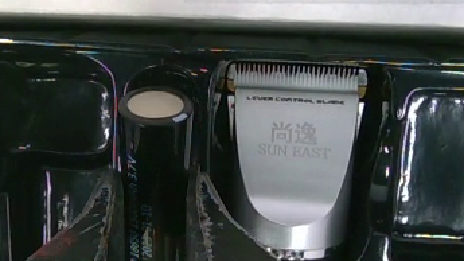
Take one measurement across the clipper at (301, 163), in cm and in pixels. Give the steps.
Real size: about 3.4 cm
Edge pixels: (237, 163), (351, 163)
Apparent size = 351 - 237 = 114 px
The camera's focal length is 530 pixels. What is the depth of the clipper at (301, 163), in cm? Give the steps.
Depth = focal length * real size / apparent size = 530 * 3.4 / 114 = 15.8 cm
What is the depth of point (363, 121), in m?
0.16
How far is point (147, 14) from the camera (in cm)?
14.5
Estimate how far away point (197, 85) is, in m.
0.16
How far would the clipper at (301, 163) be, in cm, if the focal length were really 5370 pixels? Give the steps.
Depth = focal length * real size / apparent size = 5370 * 3.4 / 114 = 160.2 cm
